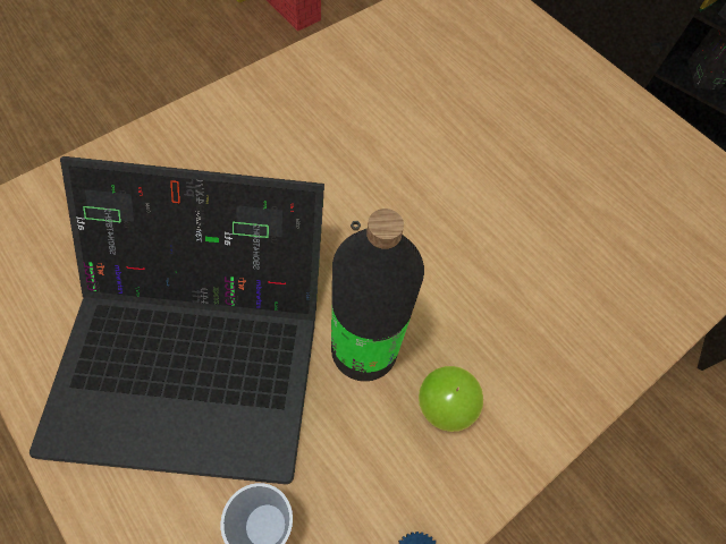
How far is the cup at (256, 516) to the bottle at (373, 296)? 31.7 centimetres.
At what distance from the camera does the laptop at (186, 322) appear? 73.1 centimetres.
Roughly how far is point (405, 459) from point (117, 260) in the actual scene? 43.7 centimetres.
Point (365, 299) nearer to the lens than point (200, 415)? Yes.
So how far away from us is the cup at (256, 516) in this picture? 63.9 centimetres.
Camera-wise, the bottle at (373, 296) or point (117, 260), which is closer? The bottle at (373, 296).
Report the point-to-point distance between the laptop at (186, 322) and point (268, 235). 16.5 centimetres.
